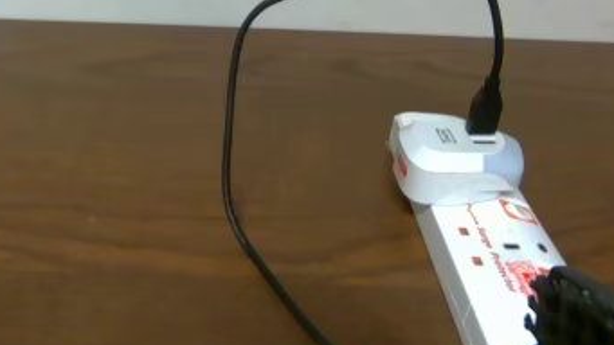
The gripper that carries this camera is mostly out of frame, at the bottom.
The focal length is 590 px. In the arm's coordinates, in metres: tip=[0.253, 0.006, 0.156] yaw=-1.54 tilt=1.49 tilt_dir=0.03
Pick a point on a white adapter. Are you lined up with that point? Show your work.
White adapter: pixel (458, 169)
Going straight down, the gripper lands: below the image
Offset right in the image ≈ 0.127 m
Offset up in the image ≈ 0.206 m
Image right, in the arm's axes = (cos(yaw), sin(yaw)) = (cos(-1.54), sin(-1.54)) = (0.031, -1.000)
Image up, in the arm's axes = (-sin(yaw), cos(yaw)) = (1.000, 0.031)
Move = offset right · image right + offset up · image up = 0.127 · (0.031, -1.000) + 0.206 · (1.000, 0.031) = (0.210, -0.121) m
New position = tip + move = (0.253, 0.006) + (0.210, -0.121) = (0.463, -0.115) m
Distance to move = √(0.210² + (-0.121)²) = 0.242 m
Lined up (within 0.02 m)? 0.242 ≥ 0.02, so no
